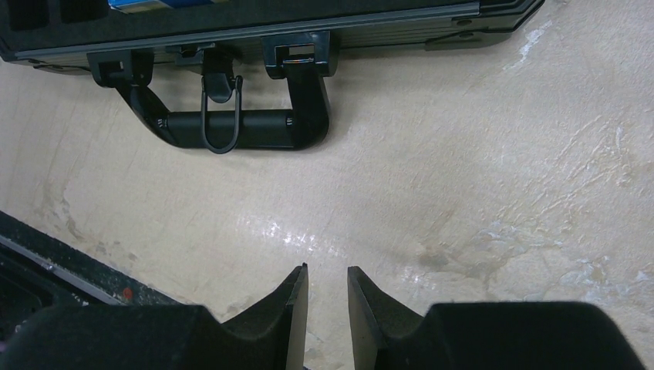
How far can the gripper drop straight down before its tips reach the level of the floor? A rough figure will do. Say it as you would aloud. seven centimetres
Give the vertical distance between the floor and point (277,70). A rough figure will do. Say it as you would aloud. five centimetres
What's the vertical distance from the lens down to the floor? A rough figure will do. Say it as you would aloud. twenty centimetres
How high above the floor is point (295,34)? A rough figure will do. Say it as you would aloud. five centimetres
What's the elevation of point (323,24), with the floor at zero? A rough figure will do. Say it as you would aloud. five centimetres
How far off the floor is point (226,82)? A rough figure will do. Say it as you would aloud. three centimetres
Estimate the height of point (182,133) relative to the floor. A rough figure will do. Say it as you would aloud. two centimetres
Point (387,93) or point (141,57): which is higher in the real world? point (141,57)
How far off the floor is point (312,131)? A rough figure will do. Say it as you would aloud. two centimetres
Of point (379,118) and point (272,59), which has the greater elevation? point (272,59)
